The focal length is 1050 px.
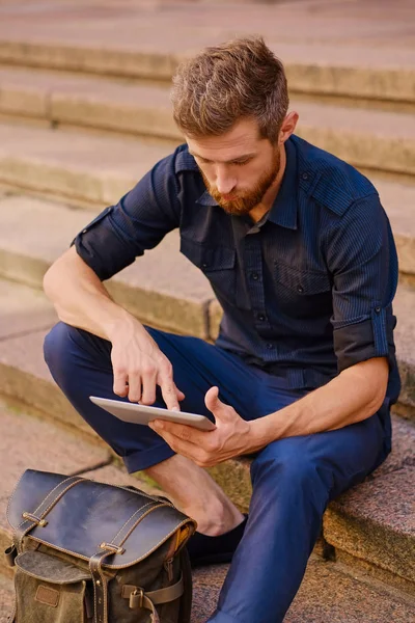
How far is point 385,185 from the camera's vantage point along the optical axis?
4266 mm

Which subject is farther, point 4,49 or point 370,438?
point 4,49

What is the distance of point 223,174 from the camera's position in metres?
2.62

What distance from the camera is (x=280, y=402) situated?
116 inches

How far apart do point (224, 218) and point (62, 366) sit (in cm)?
62

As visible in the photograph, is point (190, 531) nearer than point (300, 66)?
Yes

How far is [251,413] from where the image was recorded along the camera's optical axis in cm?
300

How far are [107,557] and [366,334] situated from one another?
2.73 feet

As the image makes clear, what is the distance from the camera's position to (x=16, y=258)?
180 inches

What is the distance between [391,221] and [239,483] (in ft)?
4.04

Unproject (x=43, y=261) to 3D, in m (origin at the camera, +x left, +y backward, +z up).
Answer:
(0.69, -4.39, 0.21)

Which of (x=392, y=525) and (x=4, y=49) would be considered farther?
(x=4, y=49)

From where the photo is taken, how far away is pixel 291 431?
8.59 feet

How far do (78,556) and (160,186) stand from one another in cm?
107

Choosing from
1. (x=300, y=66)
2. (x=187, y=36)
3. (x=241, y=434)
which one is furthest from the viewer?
(x=187, y=36)

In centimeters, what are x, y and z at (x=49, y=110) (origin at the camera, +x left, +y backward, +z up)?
(88, -579, 111)

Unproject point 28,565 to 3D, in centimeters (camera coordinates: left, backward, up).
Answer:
(44, -256, -62)

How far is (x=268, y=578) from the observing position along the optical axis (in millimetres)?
2412

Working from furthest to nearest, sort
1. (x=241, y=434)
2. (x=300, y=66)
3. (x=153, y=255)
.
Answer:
(x=300, y=66) > (x=153, y=255) > (x=241, y=434)

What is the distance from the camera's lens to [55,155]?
524 cm

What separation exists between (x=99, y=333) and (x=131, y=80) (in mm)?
3292

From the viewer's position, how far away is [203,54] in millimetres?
2555

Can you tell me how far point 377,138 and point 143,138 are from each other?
4.86 feet
